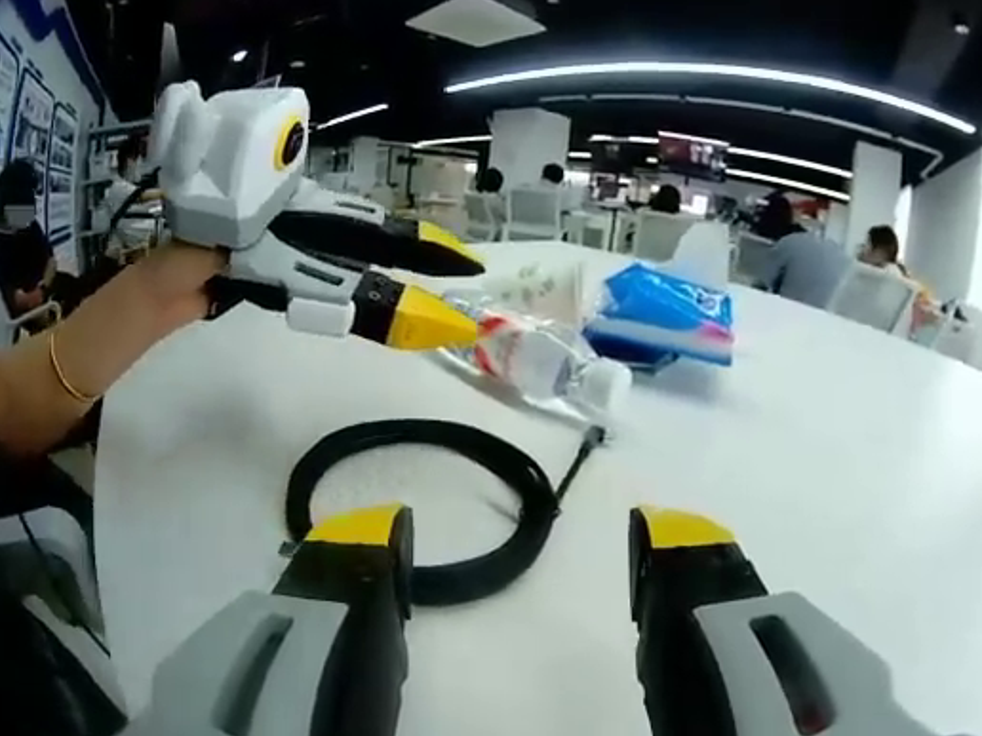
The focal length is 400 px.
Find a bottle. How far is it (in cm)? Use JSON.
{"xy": [533, 354], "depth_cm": 27.7}
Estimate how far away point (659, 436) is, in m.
0.256
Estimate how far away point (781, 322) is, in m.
0.612
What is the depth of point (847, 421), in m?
0.275
